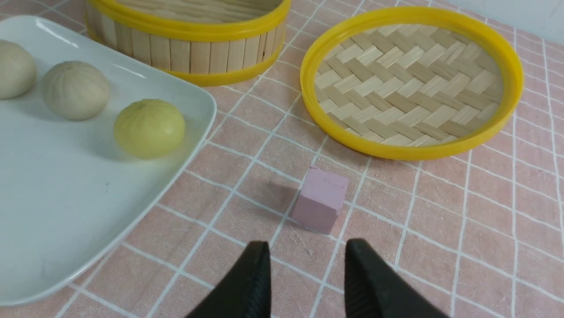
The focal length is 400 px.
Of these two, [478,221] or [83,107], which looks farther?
[478,221]

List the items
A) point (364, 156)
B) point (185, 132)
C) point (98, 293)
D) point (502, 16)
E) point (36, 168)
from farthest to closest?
point (502, 16) → point (364, 156) → point (185, 132) → point (36, 168) → point (98, 293)

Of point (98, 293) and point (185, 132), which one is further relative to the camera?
point (185, 132)

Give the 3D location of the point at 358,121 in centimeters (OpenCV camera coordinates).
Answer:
(7.0, -4.7, 41.2)

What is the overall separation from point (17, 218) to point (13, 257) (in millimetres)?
30

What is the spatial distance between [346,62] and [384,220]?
205 mm

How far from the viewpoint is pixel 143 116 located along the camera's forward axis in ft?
1.016

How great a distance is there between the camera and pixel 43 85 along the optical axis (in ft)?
1.077

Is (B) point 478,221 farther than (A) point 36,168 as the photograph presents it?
Yes

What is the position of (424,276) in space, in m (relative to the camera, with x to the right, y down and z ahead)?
(0.106, 0.087, 0.318)

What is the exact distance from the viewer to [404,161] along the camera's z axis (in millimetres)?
400

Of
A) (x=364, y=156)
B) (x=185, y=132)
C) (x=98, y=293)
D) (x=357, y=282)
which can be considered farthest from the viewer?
(x=364, y=156)

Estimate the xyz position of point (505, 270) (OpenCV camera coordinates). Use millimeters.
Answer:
(180, 87, 337)

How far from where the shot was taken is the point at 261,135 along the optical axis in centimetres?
38.4

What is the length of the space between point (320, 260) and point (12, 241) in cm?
21.5

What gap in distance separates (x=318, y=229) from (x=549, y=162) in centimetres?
29.7

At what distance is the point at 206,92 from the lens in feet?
1.204

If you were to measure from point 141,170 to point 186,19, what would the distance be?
203 millimetres

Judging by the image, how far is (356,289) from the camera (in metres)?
0.100

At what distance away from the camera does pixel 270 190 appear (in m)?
0.343

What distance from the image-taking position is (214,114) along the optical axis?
35.1cm

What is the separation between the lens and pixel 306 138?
0.395m
